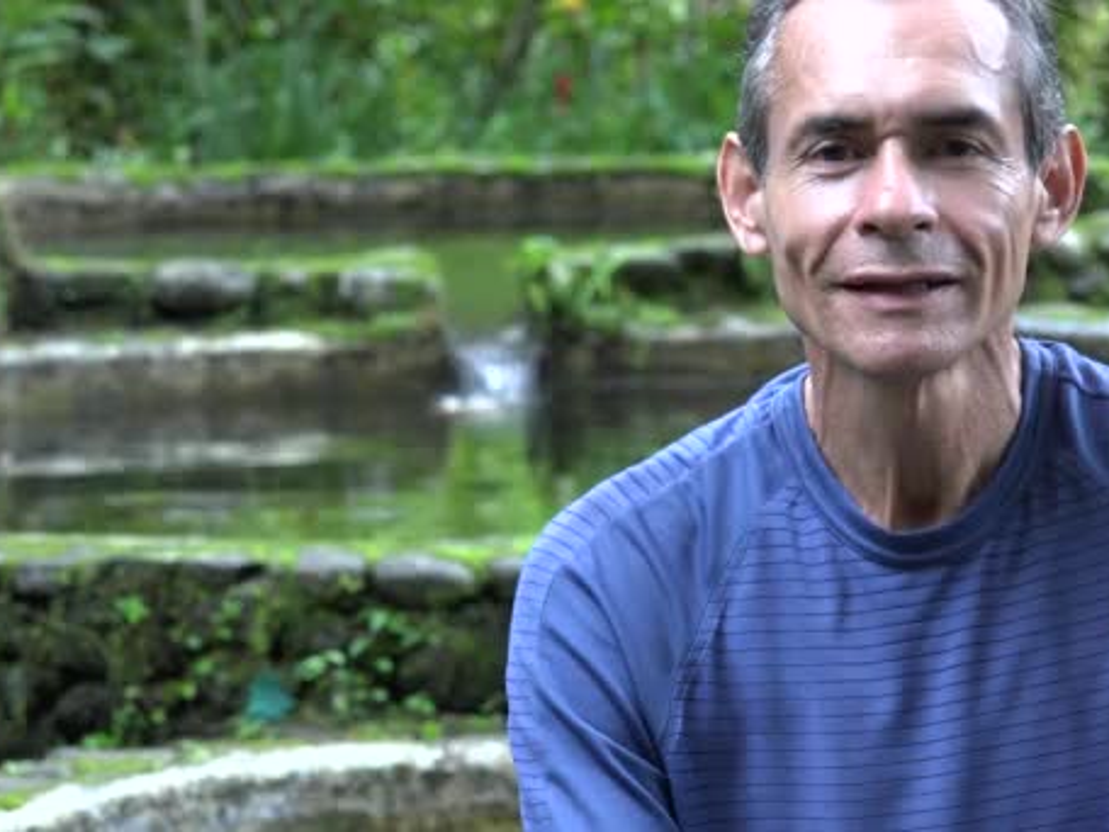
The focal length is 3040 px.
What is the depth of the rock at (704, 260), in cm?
1031.2
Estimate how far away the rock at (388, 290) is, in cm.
983.6
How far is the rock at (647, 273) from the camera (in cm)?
1018.0
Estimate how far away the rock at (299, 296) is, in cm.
987.5
